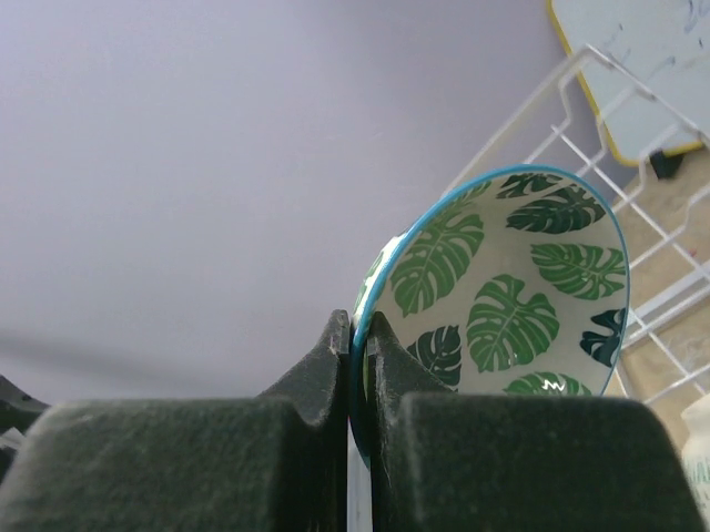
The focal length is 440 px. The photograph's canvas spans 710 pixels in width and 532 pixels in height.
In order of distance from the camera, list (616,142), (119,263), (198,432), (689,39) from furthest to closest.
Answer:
1. (119,263)
2. (616,142)
3. (689,39)
4. (198,432)

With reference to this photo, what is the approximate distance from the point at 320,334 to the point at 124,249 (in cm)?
28.5

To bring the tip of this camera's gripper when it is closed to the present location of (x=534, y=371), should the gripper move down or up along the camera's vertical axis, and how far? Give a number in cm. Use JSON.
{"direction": "down", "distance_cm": 2.5}

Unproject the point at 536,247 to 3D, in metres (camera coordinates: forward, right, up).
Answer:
(0.171, 0.068, 0.010)

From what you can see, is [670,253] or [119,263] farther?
[119,263]

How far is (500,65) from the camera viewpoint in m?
0.490

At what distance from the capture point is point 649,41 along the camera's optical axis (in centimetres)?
40.2

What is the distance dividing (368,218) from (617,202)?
29.5cm

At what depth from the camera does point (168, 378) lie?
2.148ft

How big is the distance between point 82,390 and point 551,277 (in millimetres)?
724

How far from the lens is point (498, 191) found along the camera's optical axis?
0.148 meters

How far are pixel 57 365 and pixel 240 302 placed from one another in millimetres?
306

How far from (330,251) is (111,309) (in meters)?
0.321

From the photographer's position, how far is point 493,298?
0.577 ft

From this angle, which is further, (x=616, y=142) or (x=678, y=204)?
(x=616, y=142)

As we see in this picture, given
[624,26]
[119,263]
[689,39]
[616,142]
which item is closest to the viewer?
[689,39]

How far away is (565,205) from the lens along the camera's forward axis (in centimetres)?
15.6

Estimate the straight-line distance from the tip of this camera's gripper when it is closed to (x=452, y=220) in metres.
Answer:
0.048

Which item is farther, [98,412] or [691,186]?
[691,186]

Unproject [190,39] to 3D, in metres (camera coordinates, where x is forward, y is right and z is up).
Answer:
(0.474, -0.190, 0.256)

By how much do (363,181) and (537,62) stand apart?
9.42 inches

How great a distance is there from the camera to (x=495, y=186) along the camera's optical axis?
144mm

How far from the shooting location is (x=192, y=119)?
1.664ft

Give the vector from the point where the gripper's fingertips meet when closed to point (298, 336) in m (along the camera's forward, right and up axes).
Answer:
(0.480, -0.090, -0.077)

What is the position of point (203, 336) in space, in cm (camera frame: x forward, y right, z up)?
(62.6, -22.9, -9.3)

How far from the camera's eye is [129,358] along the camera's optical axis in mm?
640

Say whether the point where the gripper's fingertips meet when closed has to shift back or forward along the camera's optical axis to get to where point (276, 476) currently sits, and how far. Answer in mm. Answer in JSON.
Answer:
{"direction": "back", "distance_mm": 116}
